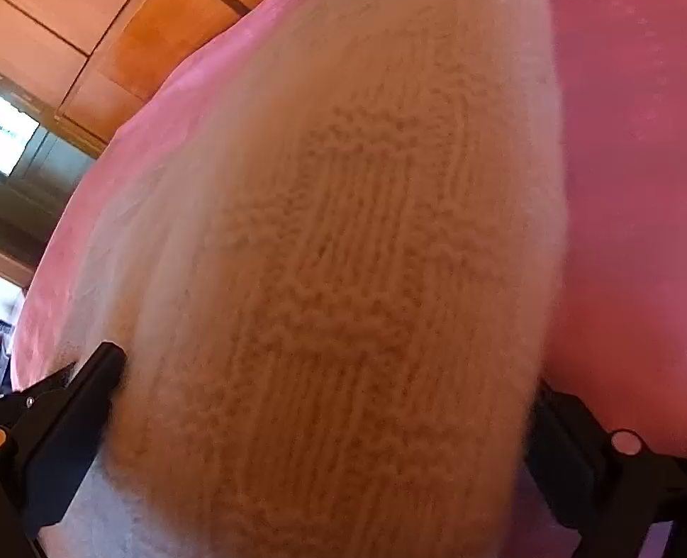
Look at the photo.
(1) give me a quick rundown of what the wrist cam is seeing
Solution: A pale, fuzzy knitted item with a textured block pattern fills the middle of the view, with smooth pink material behind it. Black gripper fingers show at the lower left and right edges. Orange-brown paneling or tiling is visible at the top left.
(2) What's the range from the camera to the knit @ column 342, row 287? Measure in mm.
Solution: 81 millimeters
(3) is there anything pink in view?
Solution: Yes, the smooth material behind.
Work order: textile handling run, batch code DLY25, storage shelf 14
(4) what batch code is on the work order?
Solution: DLY25
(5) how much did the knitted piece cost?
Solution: Can't tell the price from the photo.
